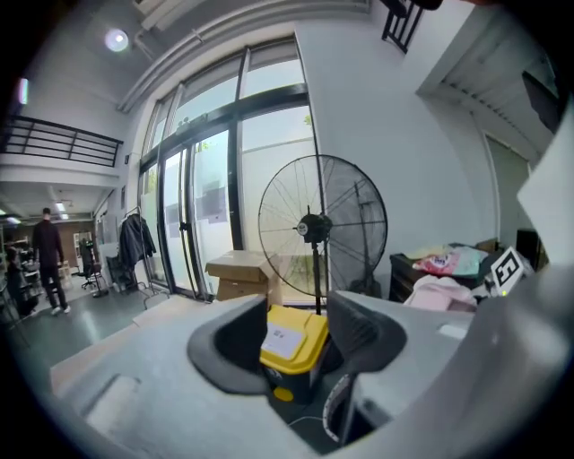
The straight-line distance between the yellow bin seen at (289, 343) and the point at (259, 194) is 1.3 m.
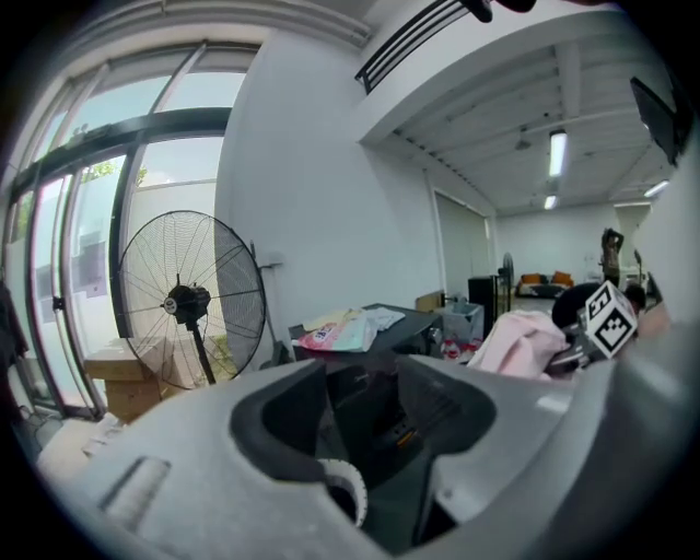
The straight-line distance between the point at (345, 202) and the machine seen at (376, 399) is 1.3 m.
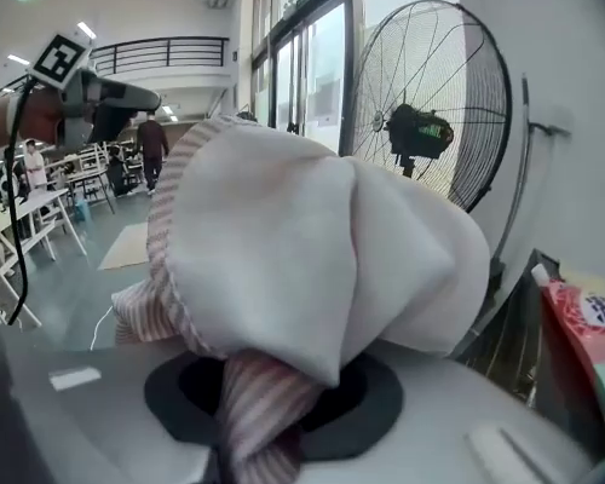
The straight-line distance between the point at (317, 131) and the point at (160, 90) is 3.9 m.
